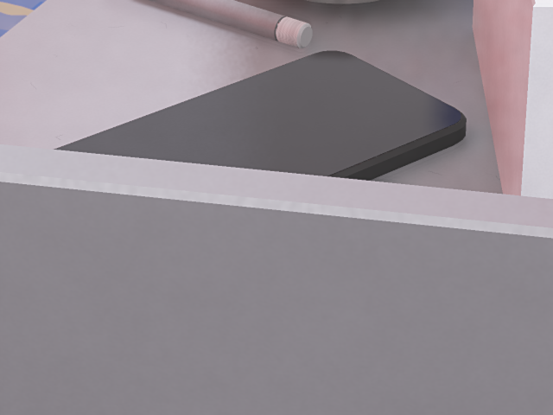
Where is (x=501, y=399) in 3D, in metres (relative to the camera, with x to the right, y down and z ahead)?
(0.035, 0.030, 0.334)

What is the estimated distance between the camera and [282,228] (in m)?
0.32

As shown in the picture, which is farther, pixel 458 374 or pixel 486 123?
pixel 486 123

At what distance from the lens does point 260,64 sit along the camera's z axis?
2.679 feet

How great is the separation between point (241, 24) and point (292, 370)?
0.51 meters

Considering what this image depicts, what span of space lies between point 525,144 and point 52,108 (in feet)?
0.65

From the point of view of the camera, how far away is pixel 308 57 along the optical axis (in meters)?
0.80

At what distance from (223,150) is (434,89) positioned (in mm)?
99

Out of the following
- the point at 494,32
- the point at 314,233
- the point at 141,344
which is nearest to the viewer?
the point at 314,233

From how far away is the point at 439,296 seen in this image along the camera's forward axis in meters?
0.32

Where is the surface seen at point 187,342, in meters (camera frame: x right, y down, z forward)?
(-0.014, 0.021, 0.340)

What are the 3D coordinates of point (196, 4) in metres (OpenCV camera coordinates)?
(-0.031, -0.079, 0.847)

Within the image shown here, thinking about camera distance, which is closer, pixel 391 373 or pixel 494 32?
pixel 391 373

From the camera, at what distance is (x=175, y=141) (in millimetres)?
746

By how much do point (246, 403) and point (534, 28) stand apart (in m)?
0.32

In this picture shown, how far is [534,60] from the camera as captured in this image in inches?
25.71

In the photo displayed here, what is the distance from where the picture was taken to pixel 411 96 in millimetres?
776

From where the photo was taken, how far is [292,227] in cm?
31.8

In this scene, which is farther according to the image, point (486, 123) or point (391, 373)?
point (486, 123)

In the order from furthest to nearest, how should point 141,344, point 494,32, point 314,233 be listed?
point 494,32
point 141,344
point 314,233

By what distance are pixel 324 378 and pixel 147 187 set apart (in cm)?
4.4

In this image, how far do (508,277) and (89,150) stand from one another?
0.44 m

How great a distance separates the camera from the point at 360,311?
32.7 centimetres
